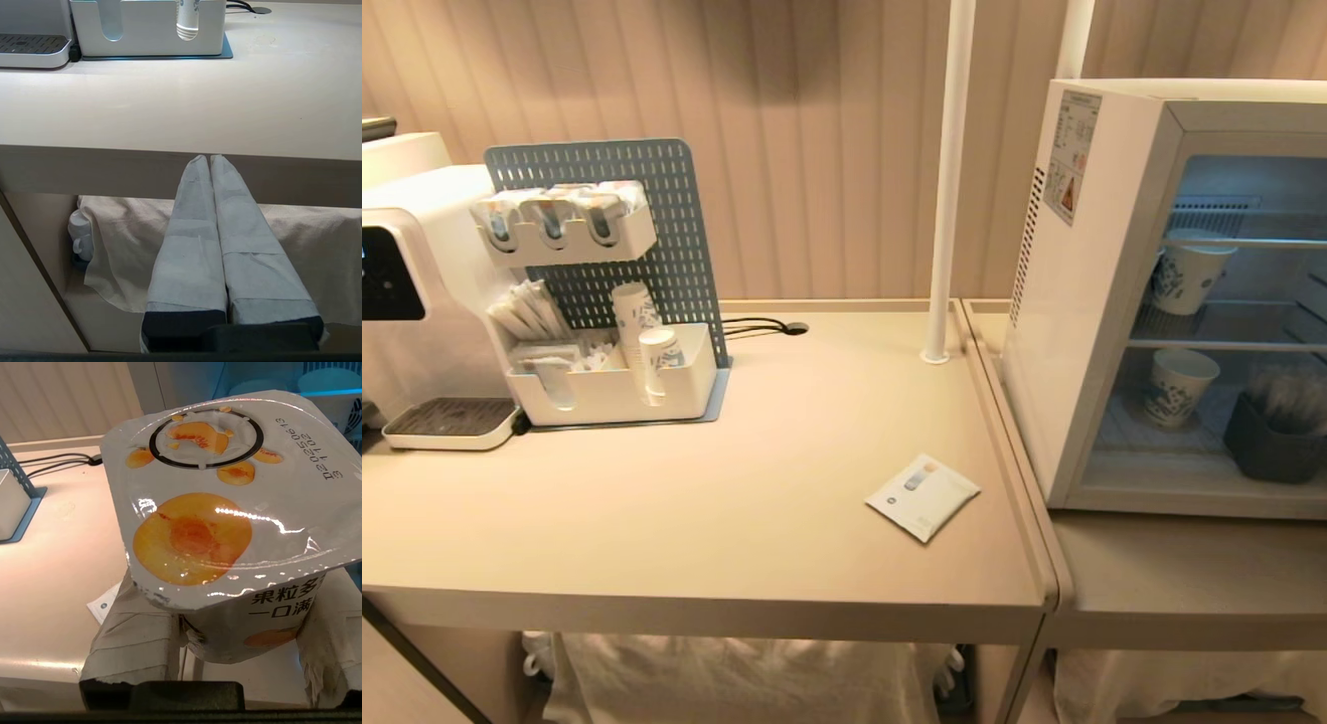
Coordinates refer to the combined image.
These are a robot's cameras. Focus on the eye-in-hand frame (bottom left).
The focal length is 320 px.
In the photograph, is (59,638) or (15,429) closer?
(59,638)

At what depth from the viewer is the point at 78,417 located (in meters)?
0.97

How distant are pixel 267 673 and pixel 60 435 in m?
0.92

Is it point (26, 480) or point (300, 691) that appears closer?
point (300, 691)

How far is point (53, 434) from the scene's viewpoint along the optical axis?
1.03 metres

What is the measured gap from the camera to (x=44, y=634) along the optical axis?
0.59m

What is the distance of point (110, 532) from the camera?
0.74 m

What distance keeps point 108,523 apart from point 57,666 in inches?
12.80

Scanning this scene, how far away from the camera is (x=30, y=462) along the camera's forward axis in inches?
40.05

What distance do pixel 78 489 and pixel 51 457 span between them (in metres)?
0.19

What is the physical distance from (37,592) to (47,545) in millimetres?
129

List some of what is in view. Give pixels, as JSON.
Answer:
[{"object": "cup", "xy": [234, 513]}]

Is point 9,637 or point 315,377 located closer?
point 315,377

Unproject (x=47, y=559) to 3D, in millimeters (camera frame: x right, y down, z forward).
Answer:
(-284, 35, 722)

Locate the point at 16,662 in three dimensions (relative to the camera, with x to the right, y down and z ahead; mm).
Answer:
(-277, 202, 569)

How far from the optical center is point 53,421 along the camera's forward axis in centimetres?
99.8

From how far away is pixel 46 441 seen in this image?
41.28 inches

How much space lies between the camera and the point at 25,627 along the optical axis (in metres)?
0.61
